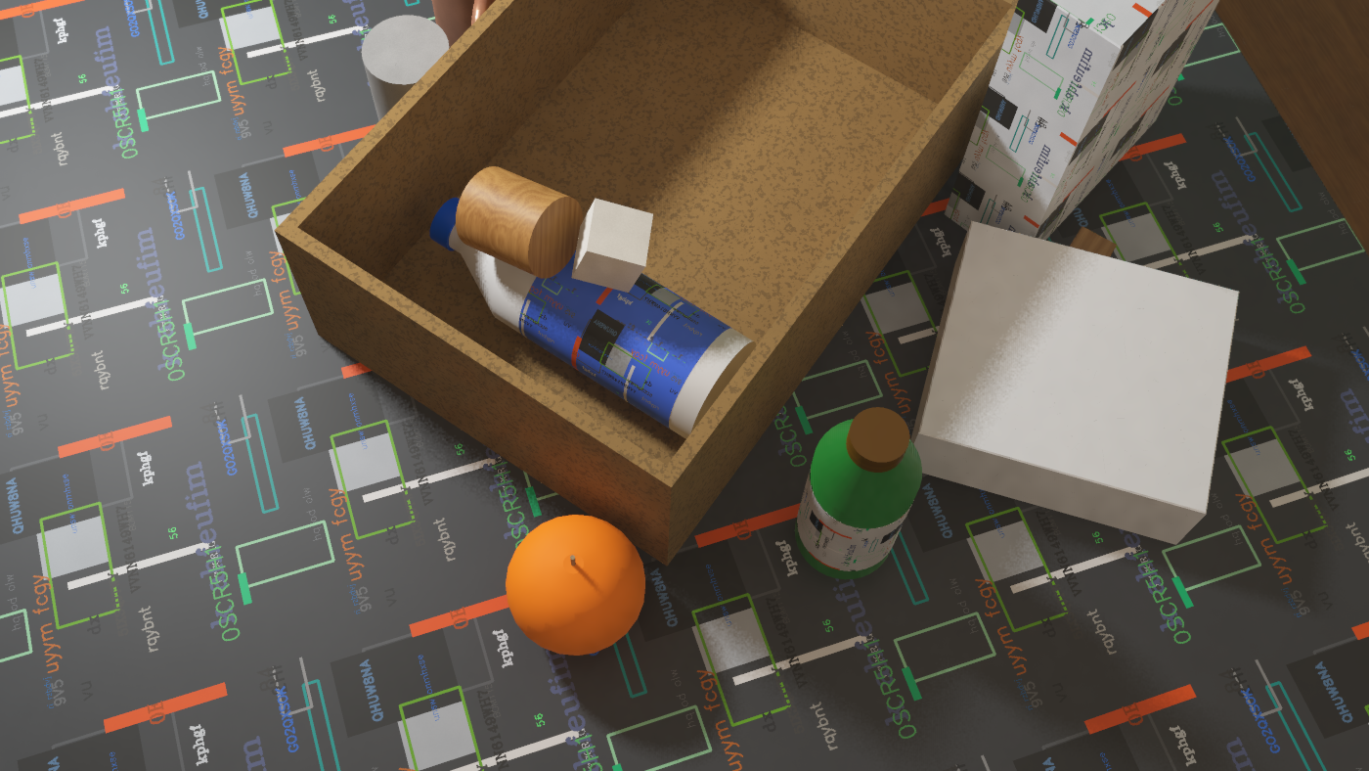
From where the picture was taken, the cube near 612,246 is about seven hundred eighty-seven millimetres away.
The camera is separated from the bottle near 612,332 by eight hundred twenty-four millimetres.
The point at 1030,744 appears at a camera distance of seven hundred ninety-six millimetres.
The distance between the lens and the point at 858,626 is eight hundred twenty-two millimetres.
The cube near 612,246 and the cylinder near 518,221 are fifty-three millimetres apart.
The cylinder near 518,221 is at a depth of seven hundred ninety-one millimetres.
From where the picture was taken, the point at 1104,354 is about eight hundred forty-four millimetres away.
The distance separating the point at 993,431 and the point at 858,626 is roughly one hundred thirty-four millimetres.
